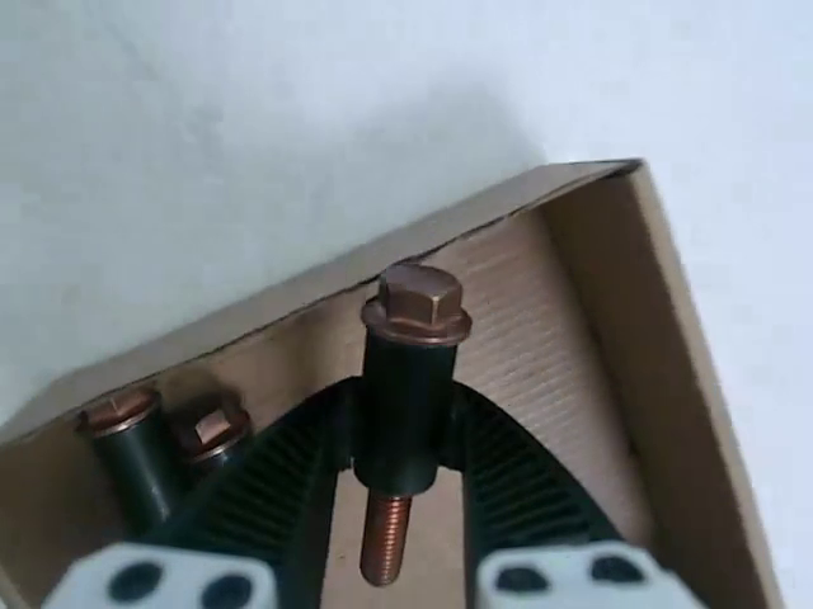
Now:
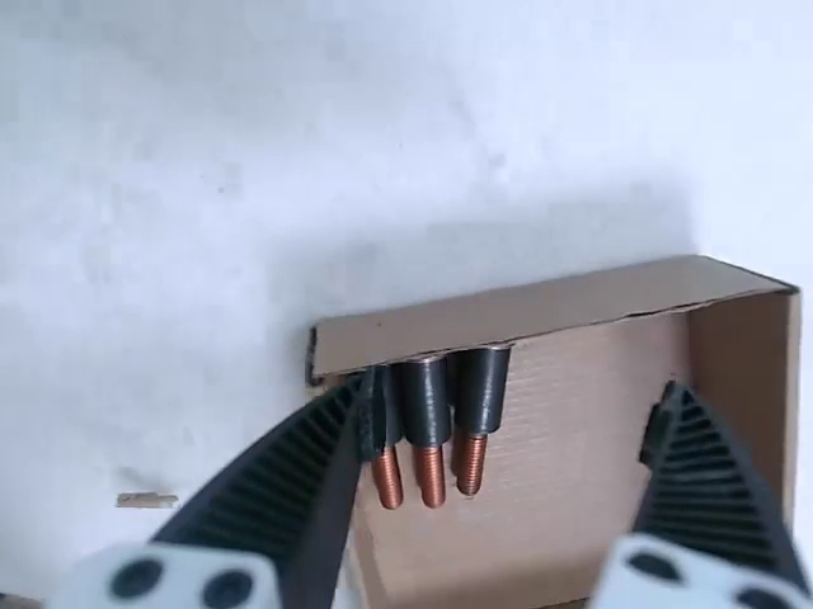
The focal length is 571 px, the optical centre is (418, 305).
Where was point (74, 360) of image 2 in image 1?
out of view
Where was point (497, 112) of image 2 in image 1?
[158, 35]
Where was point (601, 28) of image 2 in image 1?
out of view
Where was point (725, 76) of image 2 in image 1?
out of view
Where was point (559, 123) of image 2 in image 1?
[246, 24]
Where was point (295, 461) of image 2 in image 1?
on the gripper
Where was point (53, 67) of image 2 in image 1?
out of view
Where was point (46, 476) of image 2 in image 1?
out of view
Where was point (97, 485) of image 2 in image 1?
out of view
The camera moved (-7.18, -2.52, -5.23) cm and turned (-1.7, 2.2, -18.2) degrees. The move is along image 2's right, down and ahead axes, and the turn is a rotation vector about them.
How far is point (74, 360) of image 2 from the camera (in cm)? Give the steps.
In image 1: out of view, so can't triangulate
Depth by eye ≈ 20.4 cm
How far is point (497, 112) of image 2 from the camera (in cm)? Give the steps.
In image 1: (158, 35)
Lens distortion: small
Without the rotation = (158, 35) rotated by (1.7, -2.2, 18.2) degrees = (231, -64)
Shift in x = 231 − 497 = -266 px
Pixels from centre = 231 − 418 = -187 px
Depth = (focal length × move right − pixels from centre × move ahead) ÷ shift = (571 × (-7.18) − (-187) × (-5.23)) ÷ (-266) = (-4099.78 − 978.01) ÷ (-266) = -5077.79 ÷ (-266) = 19.1 cm
